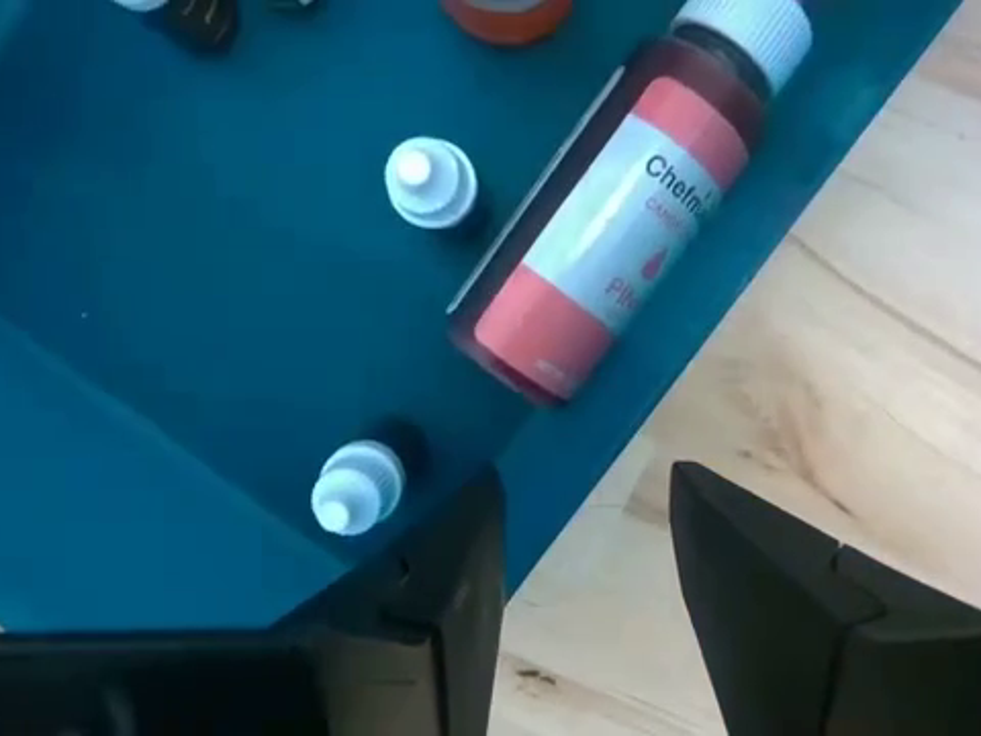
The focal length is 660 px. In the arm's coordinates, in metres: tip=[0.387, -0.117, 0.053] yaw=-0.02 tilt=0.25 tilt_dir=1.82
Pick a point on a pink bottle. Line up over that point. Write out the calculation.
Pink bottle: pixel (610, 221)
Going straight down, the gripper lands at: (582, 414)
Offset right in the picture ≈ 0.005 m
Offset up in the picture ≈ 0.045 m
Picture right, in the arm's axes = (cos(yaw), sin(yaw)) = (cos(-0.02), sin(-0.02)) = (1.000, -0.020)
Picture up, in the arm's axes = (-sin(yaw), cos(yaw)) = (0.020, 1.000)
Move = offset right · picture right + offset up · picture up = 0.005 · (1.000, -0.020) + 0.045 · (0.020, 1.000) = (0.006, 0.045) m
Target = tip + move = (0.387, -0.117) + (0.006, 0.045) = (0.393, -0.072) m
Length of the move = √(0.006² + 0.045²) = 0.045 m
Already lined up (within 0.02 m)? 0.045 ≥ 0.02, so no
